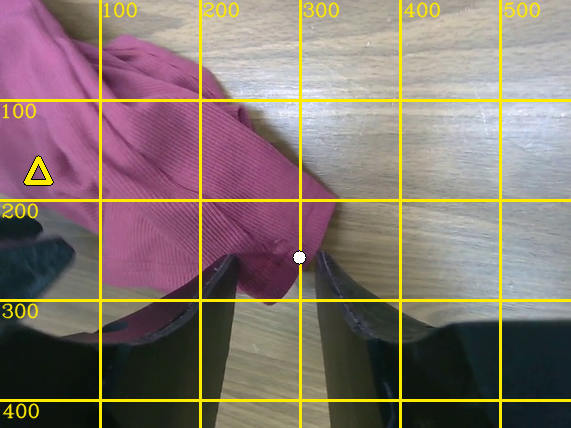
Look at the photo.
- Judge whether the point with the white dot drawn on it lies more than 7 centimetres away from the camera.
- Yes
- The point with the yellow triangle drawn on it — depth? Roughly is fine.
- I'd say 18 centimetres.
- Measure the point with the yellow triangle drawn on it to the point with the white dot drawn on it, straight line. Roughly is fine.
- I'd say 14 centimetres.
